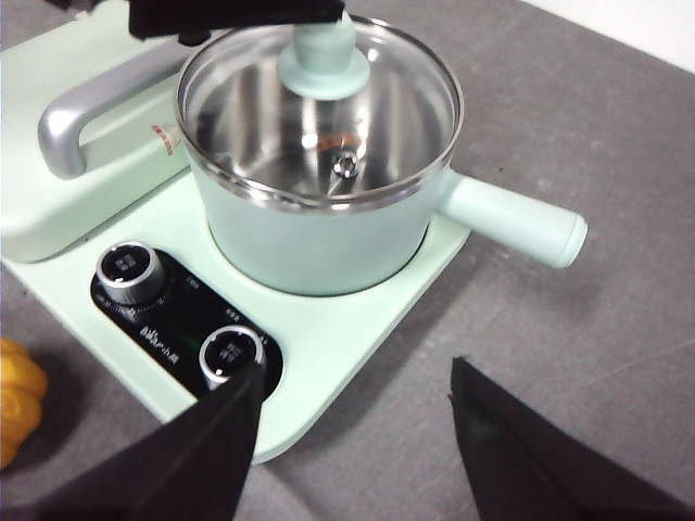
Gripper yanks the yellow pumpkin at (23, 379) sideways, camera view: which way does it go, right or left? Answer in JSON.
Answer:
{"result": "right"}
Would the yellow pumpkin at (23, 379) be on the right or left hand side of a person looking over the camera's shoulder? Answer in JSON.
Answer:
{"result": "left"}
